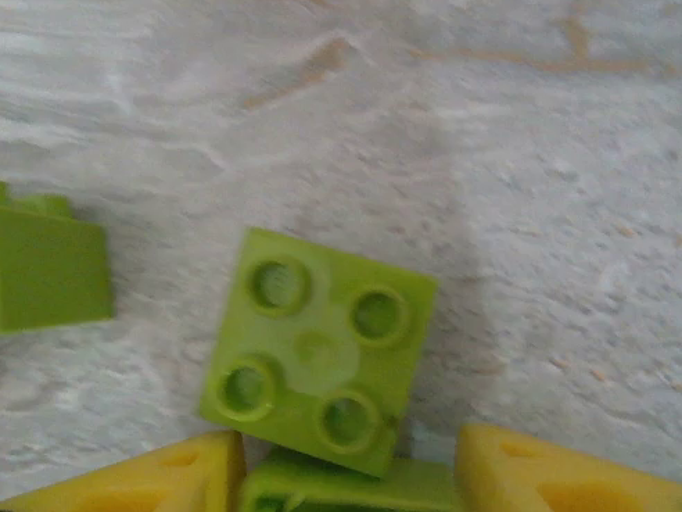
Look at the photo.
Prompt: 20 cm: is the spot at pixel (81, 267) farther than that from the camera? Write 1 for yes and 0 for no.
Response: 0

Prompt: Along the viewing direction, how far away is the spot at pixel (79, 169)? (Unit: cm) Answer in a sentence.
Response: It's about 11.0 cm away.

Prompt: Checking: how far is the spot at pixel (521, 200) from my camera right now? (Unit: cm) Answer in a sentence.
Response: The camera is 9.9 cm from the spot at pixel (521, 200).

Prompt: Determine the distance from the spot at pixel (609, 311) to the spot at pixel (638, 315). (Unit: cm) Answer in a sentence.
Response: My estimate is 0.5 cm.

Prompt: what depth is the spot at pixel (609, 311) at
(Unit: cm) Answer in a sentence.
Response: I'd say 9.7 cm.

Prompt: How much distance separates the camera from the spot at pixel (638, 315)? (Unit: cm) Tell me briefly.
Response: Somewhere near 9.6 cm.

